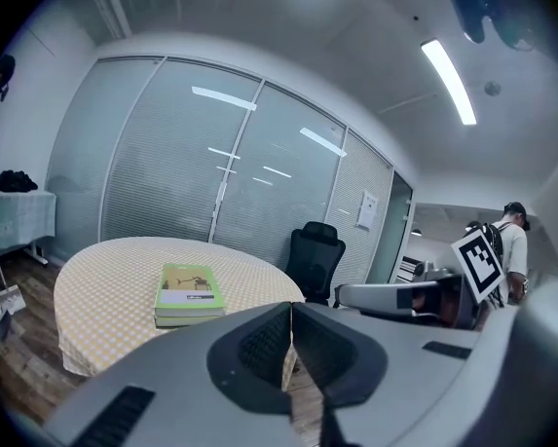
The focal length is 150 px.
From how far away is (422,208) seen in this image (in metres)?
2.355

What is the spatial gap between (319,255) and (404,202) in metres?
2.568

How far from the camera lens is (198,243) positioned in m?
0.936

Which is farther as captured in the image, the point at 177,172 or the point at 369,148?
the point at 369,148

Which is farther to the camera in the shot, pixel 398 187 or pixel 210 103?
pixel 398 187

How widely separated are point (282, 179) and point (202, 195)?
0.742 metres

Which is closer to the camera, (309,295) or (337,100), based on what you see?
(309,295)

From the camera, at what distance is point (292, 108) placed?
4.364ft

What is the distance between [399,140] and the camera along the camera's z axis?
1.976 metres

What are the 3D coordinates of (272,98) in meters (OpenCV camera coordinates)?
(-0.080, -1.260, 1.247)

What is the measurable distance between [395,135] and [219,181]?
2.867m

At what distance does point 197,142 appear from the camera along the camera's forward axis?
109.2 centimetres

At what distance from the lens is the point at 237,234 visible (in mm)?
1302

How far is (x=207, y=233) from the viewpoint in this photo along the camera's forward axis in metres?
1.214

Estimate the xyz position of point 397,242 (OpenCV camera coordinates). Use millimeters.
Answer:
(2349, 360, 2395)

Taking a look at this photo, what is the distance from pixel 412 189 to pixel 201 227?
358.3 centimetres

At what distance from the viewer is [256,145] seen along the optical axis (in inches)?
49.85
